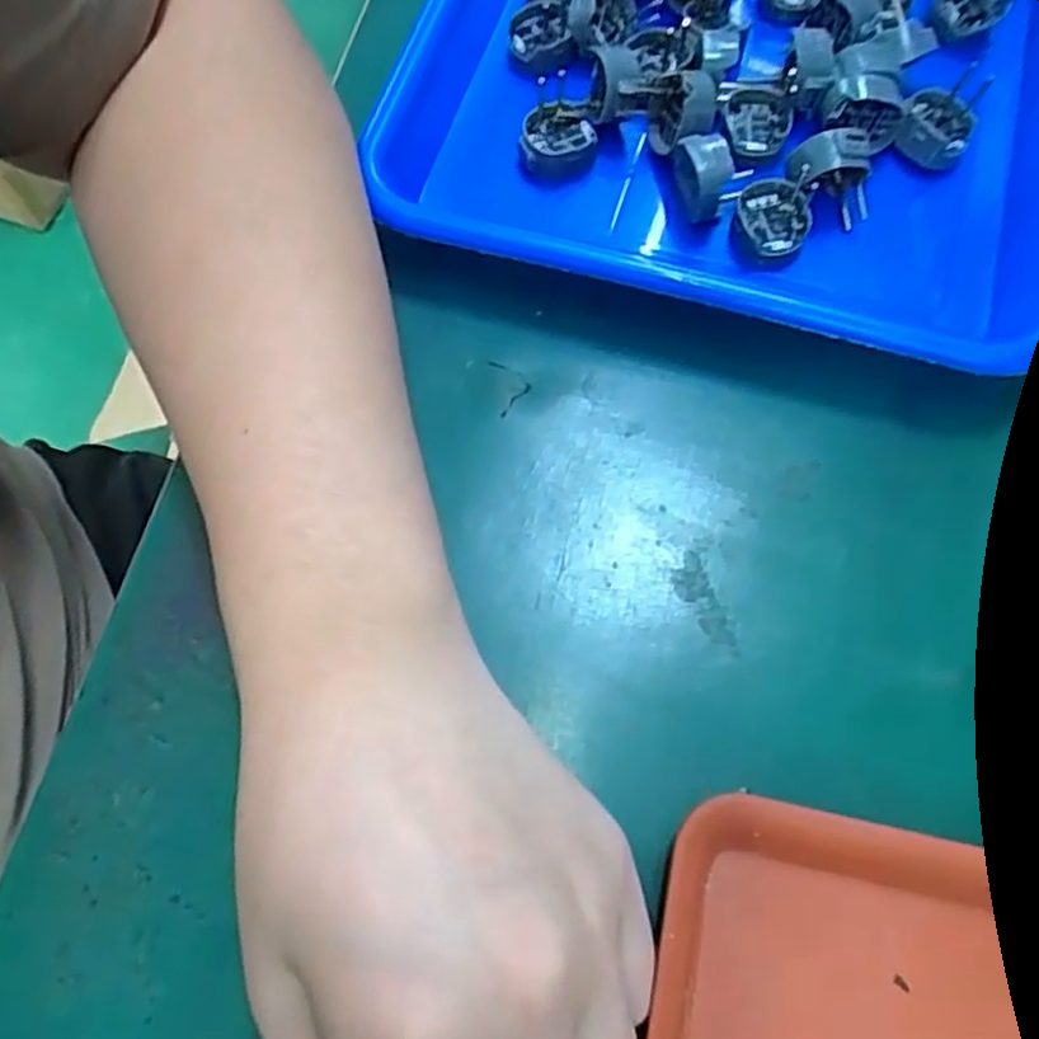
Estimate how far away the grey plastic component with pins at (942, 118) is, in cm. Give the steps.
Edges: (974, 62), (930, 172)
Physical size ≈ 4.5 cm
Apparent size = √((974 − 930)² + (172 − 62)²) = 118 px
Focal length ≈ 850 px
Depth = focal length × physical size / apparent size = 850 × 4.5 / 118 = 32.4 cm
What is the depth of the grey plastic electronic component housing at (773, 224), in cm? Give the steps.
Edges: (772, 178), (772, 261)
Physical size ≈ 3.0 cm
Apparent size = 261 − 178 = 83 px
Depth = focal length × physical size / apparent size = 850 × 3.0 / 83 = 30.7 cm
